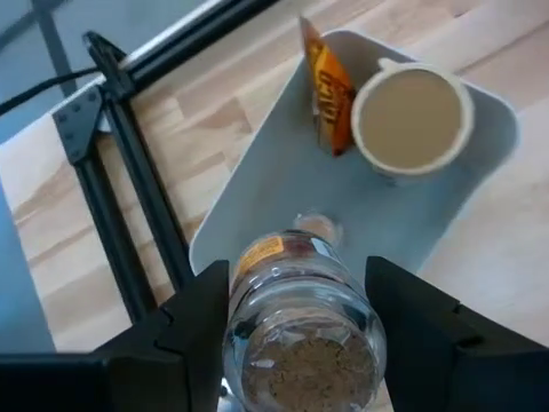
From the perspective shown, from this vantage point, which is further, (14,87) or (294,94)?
(14,87)

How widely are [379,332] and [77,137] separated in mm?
371

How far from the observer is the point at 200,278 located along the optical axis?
90 millimetres

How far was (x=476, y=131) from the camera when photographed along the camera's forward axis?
0.245 meters

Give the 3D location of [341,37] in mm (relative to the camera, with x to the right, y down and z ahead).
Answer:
(43, -108, 238)

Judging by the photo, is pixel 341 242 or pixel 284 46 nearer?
pixel 341 242

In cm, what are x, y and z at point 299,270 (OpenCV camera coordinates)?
(0.6, 1.6, 9.3)

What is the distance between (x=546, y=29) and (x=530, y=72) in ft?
0.108

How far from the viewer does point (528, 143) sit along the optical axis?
0.278m

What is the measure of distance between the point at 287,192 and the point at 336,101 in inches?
4.37

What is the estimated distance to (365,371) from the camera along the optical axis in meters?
0.079

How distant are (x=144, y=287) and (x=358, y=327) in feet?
0.999

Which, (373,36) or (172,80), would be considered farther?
(172,80)

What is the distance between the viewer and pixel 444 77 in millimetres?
187

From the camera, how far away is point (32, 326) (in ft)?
4.256

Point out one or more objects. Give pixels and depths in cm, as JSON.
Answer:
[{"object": "orange packet", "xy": [327, 85], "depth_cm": 21.8}, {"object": "brown granular filling", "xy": [309, 372], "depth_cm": 7.9}, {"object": "tan paper cup", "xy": [410, 115], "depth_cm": 19.2}]

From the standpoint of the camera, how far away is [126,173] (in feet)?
1.212

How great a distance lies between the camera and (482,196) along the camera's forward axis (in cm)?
28.4
